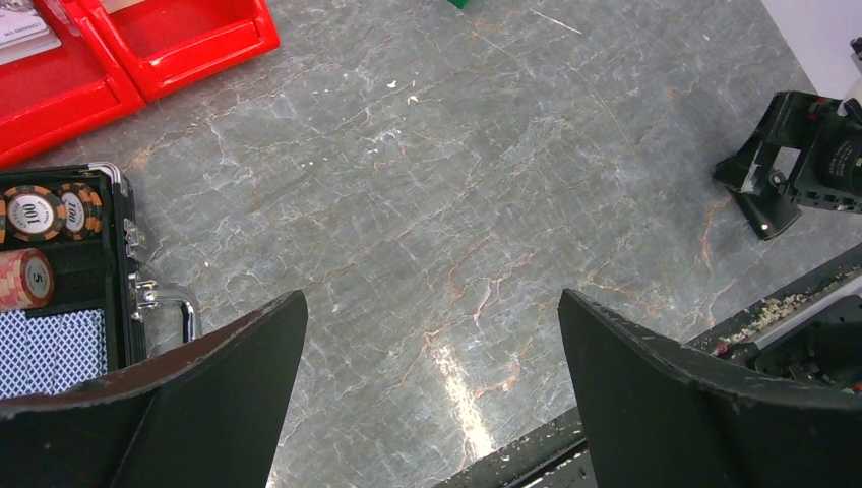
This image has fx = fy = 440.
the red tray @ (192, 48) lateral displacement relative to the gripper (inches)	left 8
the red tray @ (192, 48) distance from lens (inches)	14
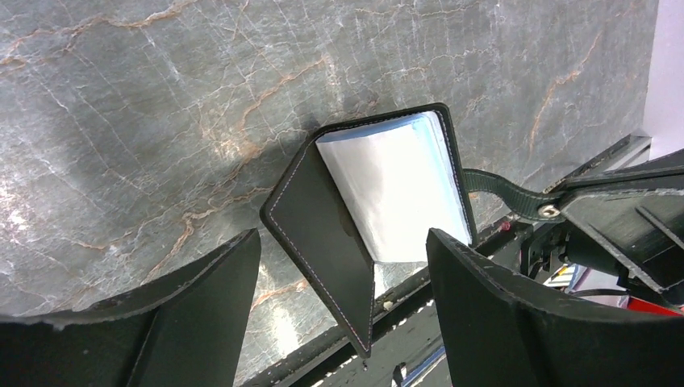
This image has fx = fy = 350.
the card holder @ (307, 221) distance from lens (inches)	7
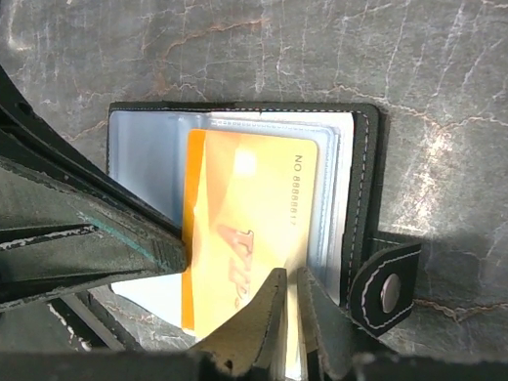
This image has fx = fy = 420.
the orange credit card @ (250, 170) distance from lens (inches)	6
